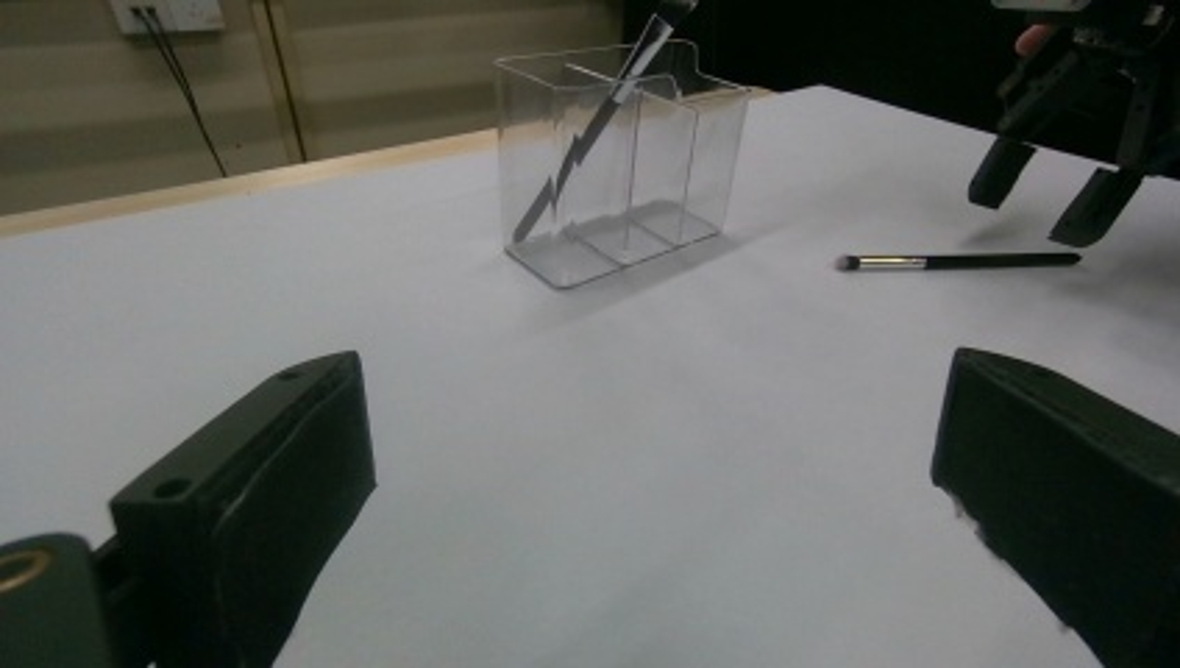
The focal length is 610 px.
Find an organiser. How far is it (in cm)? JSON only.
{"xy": [616, 146], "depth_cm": 28.0}
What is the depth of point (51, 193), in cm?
113.1
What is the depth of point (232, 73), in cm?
123.4
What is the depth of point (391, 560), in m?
0.18
